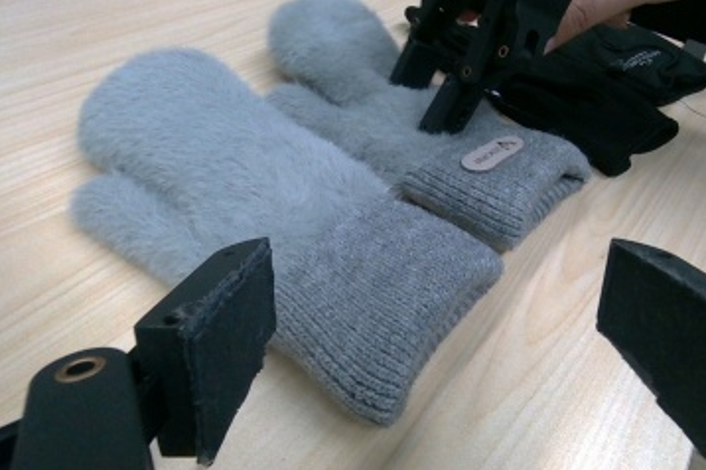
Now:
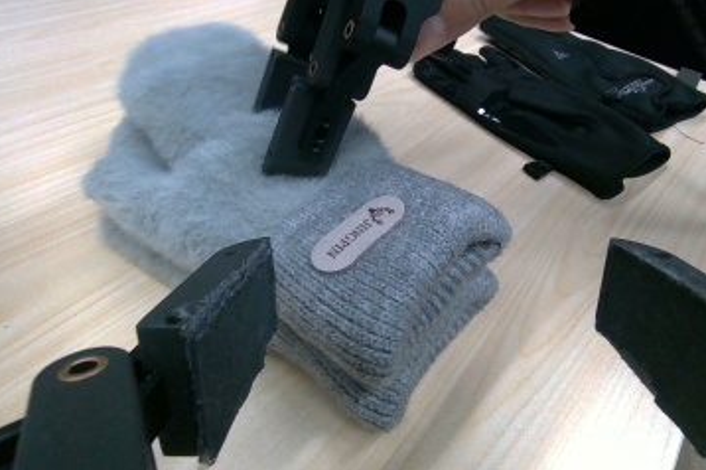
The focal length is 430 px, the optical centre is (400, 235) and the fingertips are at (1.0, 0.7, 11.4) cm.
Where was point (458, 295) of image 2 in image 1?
[462, 278]
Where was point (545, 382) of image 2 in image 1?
[552, 370]
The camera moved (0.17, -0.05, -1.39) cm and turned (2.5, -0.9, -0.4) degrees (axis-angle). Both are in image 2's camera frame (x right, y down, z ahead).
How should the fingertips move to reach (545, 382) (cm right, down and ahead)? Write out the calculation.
In image 1: (552, 370)
Lens distortion: small
Corrected for the turn = (552, 370) rotated by (-2.5, 0.9, 0.4) degrees = (561, 393)
Parallax in x = 561 − 545 = 16 px
Pixels from centre = 561 − 400 = 161 px
Depth = (focal length × move right − pixels from centre × move ahead) ÷ parallax = (430 × 0.17 − 161 × (-1.39)) ÷ 16 = (73.1 − (-223.79)) ÷ 16 = 296.89 ÷ 16 = 18.6 cm
Right of the camera = (x − centre x) × depth ÷ focal length = (545 − 400) × 18.6 ÷ 430 = 6.3 cm
Down from the camera = (y − centre y) × depth ÷ focal length = (382 − 235) × 18.6 ÷ 430 = 6.4 cm
Offset = (right, down, depth) − fingertips = (6.3, 6.4, 18.6) − (1.0, 0.7, 11.4) = (5.3, 5.7, 7.2) cm
Between the fingers? no
